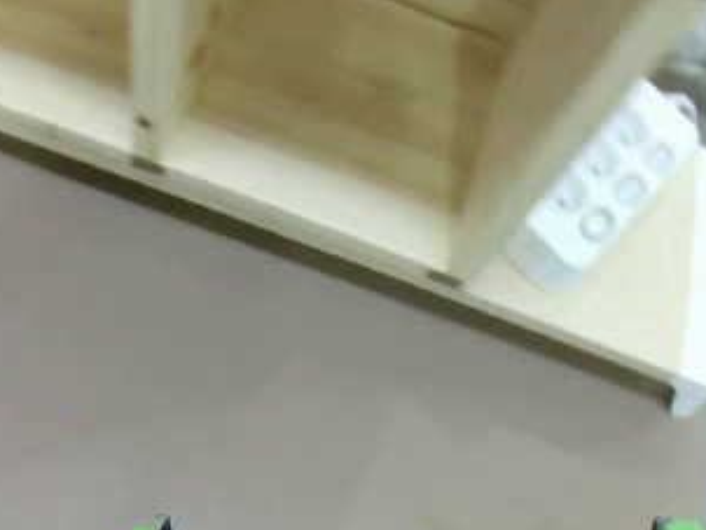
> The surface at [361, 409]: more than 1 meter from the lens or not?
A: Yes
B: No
B: No
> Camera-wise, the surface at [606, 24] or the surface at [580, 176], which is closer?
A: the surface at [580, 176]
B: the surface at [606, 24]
B: the surface at [606, 24]
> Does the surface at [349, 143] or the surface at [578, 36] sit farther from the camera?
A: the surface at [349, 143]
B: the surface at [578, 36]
A: the surface at [349, 143]
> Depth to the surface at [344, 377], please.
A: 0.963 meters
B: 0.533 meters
B: 0.533 meters
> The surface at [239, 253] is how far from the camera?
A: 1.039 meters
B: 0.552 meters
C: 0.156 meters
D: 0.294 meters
B: 0.552 meters
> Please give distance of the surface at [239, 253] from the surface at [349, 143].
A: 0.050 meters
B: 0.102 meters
B: 0.102 meters
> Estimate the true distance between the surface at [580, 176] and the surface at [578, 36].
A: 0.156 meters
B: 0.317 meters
A: 0.156 meters
